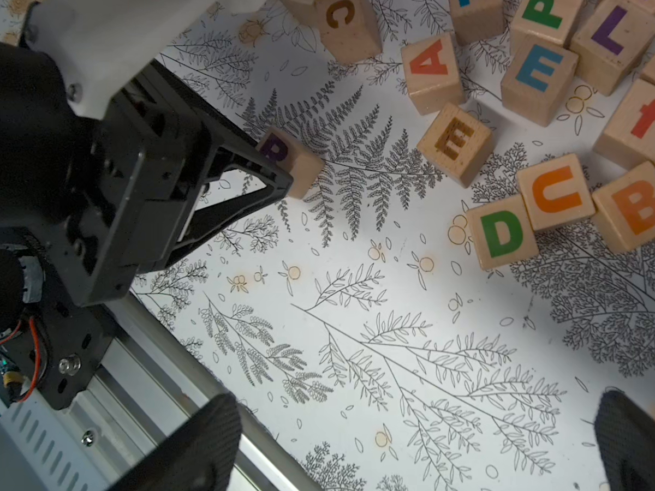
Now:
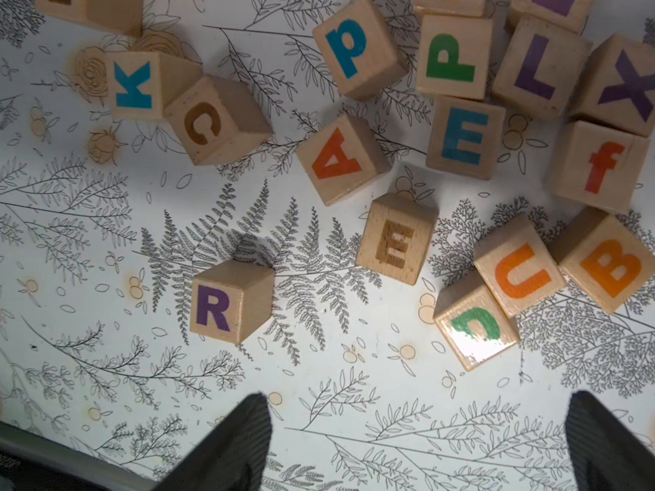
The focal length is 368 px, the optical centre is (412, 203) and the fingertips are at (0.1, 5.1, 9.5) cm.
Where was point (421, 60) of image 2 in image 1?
[521, 7]
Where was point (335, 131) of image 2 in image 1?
[437, 41]
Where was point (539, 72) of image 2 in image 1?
[613, 33]
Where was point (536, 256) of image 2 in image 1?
[573, 179]
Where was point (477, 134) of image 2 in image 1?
[550, 68]
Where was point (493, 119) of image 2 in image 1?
[566, 60]
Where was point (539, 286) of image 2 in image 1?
[569, 206]
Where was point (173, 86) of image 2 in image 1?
out of view
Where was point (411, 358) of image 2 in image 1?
[427, 271]
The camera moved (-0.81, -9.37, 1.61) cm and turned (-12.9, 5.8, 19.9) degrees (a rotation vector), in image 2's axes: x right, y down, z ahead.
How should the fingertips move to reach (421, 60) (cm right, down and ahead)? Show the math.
In image 1: (521, 7)
Lens distortion: small
With the camera's turn undone = (521, 7) rotated by (12.9, -5.8, -19.9) degrees = (398, -135)
Shift in y = -135 - 60 = -195 px
Pixels from centre = -135 - 203 = -338 px
Depth = (focal length * move down - pixels from centre * move ahead) / shift = (368 * (-9.37) - (-338) * 1.61) / (-195) = (-3448.16 - (-544.18)) / (-195) = -2903.98 / (-195) = 14.9 cm
Right of the camera ≈ 0.4 cm
Down from the camera ≈ -5.4 cm
From the fingertips = (right, down, depth) - fingertips = (0.4, -5.4, 14.9) - (0.1, 5.1, 9.5) = (0.3, -10.5, 5.4) cm
Would closing now pinch that exact spot? no
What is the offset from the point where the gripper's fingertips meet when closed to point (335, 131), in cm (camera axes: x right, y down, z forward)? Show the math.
In image 1: (437, 41)
Lens distortion: small
With the camera's turn undone = (437, 41) rotated by (12.9, -5.8, -19.9) degrees = (320, -62)
Shift in y = -62 - 131 = -193 px
Pixels from centre = -62 - 203 = -265 px
Depth = (focal length * move down - pixels from centre * move ahead) / shift = (368 * (-9.37) - (-265) * 1.61) / (-193) = (-3448.16 - (-426.65)) / (-193) = -3021.51 / (-193) = 15.7 cm
Right of the camera ≈ -3.3 cm
Down from the camera ≈ -2.9 cm
From the fingertips = (right, down, depth) - fingertips = (-3.3, -2.9, 15.7) - (0.1, 5.1, 9.5) = (-3.4, -8.0, 6.2) cm
Would closing now pinch that exact spot? no
